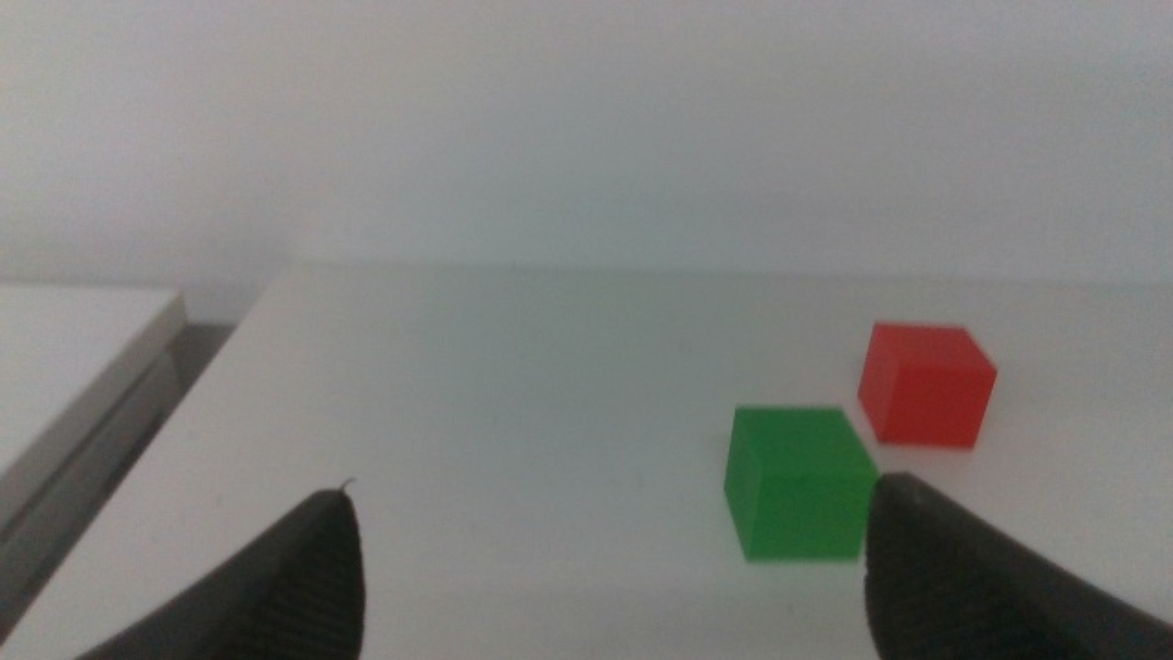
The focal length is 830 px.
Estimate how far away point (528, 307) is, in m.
0.58
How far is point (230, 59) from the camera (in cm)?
56.8
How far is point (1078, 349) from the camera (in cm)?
56.2
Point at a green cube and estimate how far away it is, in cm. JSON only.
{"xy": [796, 481], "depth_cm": 34.3}
